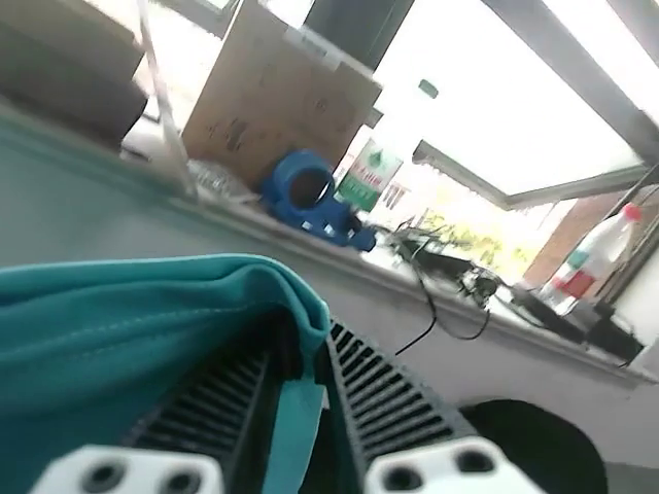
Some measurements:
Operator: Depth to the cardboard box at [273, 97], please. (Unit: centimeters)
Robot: 70.7 centimeters
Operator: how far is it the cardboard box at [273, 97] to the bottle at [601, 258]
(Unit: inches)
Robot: 36.8 inches
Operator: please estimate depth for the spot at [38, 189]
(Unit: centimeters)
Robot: 53.2 centimeters
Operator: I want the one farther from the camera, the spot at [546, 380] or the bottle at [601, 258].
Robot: the bottle at [601, 258]
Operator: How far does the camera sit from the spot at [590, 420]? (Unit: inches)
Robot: 44.9 inches
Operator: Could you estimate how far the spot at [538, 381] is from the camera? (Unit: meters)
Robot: 1.003 meters
